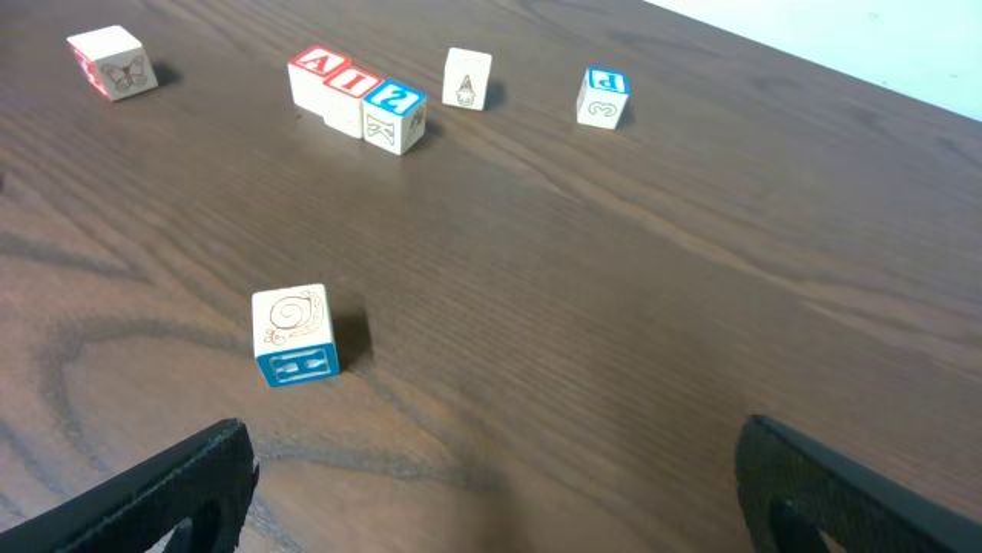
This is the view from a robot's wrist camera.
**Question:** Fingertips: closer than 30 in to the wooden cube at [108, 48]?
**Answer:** Yes

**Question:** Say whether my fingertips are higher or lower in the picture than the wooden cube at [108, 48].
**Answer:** Lower

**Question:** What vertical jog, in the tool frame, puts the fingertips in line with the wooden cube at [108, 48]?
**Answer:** 2.8 in up

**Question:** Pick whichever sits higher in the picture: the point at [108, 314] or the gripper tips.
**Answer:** The point at [108, 314]

